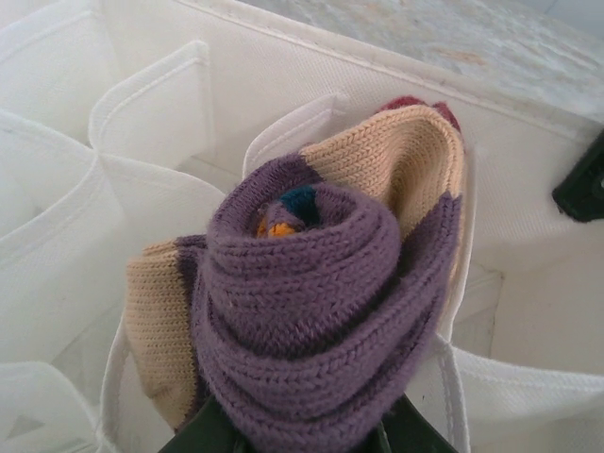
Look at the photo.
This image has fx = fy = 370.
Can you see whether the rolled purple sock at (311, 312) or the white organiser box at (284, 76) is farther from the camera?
white organiser box
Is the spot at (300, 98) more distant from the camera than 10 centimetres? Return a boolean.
true
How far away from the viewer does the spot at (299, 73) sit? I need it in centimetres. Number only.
16.9
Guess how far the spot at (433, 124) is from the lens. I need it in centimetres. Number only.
7.7
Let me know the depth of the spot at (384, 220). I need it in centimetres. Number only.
7.0
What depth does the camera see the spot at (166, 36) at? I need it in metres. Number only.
0.184
